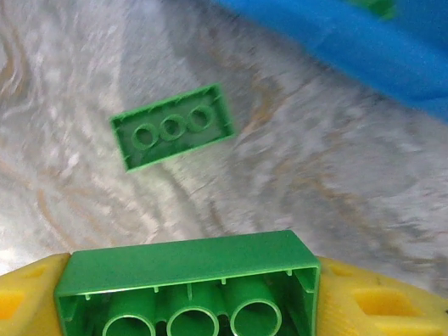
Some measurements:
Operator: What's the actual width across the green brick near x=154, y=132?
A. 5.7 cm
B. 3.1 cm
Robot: B. 3.1 cm
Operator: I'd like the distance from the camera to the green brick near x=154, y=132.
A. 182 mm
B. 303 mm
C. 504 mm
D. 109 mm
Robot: A. 182 mm
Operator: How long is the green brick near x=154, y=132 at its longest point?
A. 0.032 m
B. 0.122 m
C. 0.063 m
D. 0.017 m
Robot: C. 0.063 m
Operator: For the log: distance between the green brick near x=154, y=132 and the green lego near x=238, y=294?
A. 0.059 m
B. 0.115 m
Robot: B. 0.115 m
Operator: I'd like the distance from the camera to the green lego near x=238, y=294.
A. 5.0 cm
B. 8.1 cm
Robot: B. 8.1 cm
